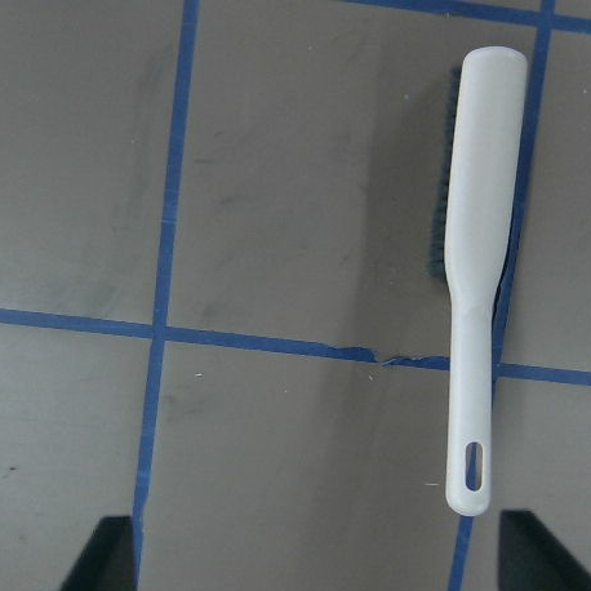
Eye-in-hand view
Depth of the handle seen at (470,349) from the viewer? Tell me briefly.
=> It's 14.1 inches away.
Tell me the width of the handle seen at (470,349) in the real world. Tell me briefly.
=> Around 0.9 inches across.
I'd like the real length of the handle seen at (470,349), please. Tell me briefly.
=> Estimated 4.8 inches.
